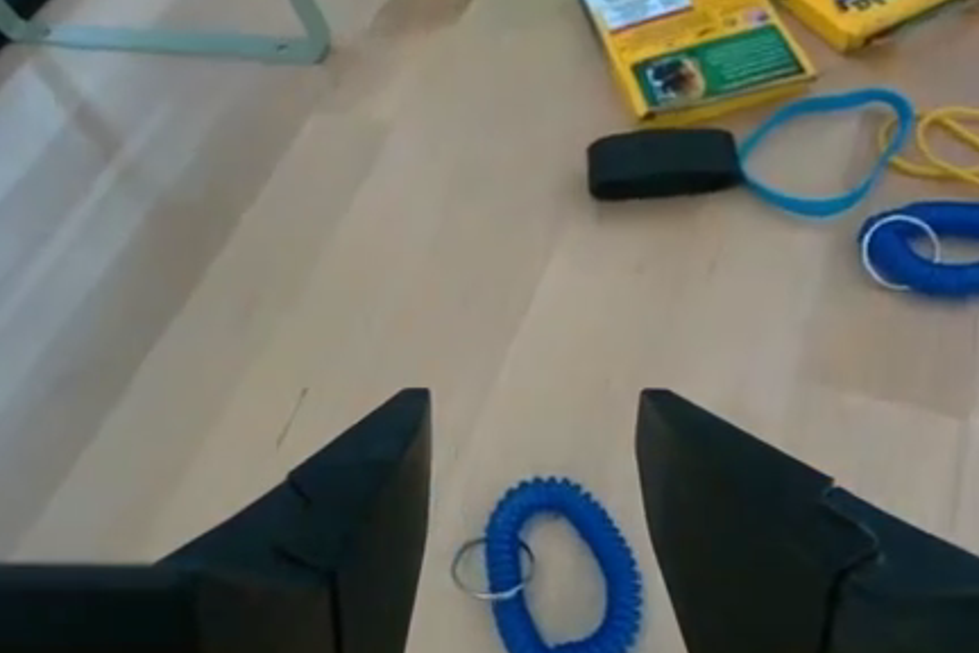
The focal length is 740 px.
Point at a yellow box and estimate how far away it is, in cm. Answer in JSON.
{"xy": [708, 57], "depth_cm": 30.2}
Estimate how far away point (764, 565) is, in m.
0.070
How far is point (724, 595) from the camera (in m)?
0.078
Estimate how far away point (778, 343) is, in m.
0.243
